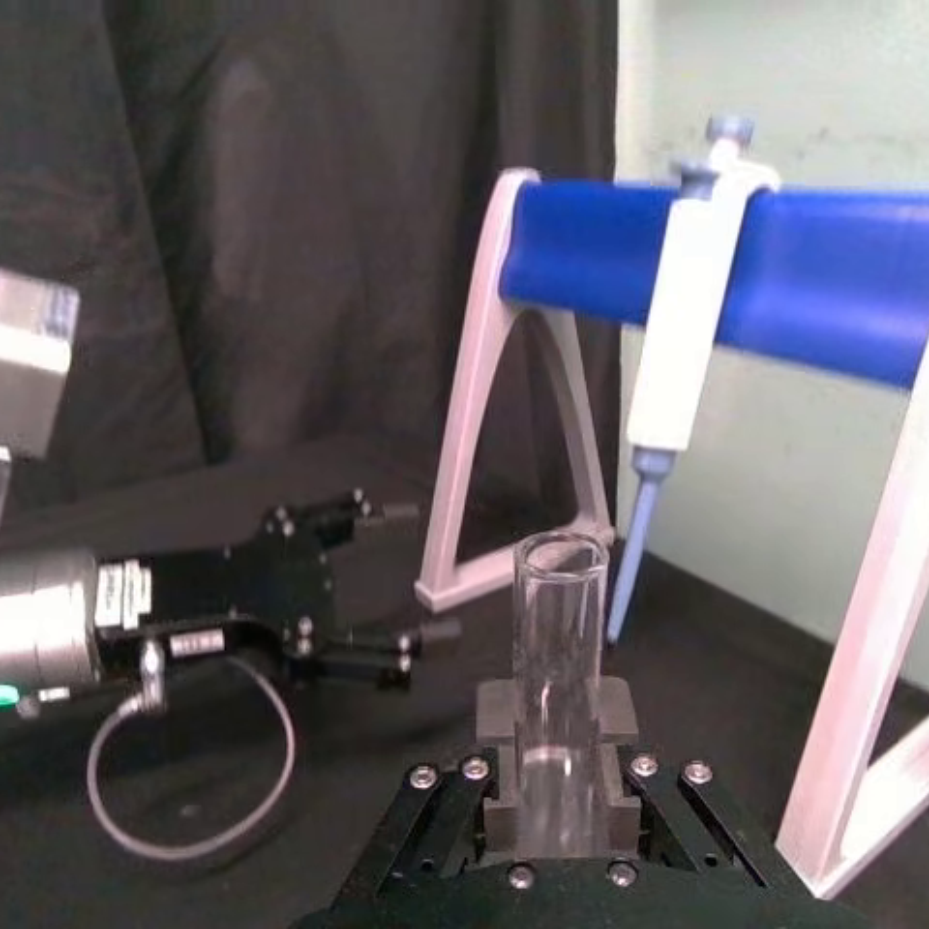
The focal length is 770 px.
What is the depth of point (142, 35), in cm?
61.0
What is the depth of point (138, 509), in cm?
66.3
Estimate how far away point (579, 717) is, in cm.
14.1
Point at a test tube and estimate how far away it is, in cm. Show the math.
Location: (562, 566)
Endpoints: (517, 694), (596, 695)
Span in the image = √((596 − 517)² + (695 − 694)²) = 79 px
Actual span ≈ 1.5 cm
Distance = focal length × actual span / span in the image = 770 × 1.5 / 79 = 14.6 cm
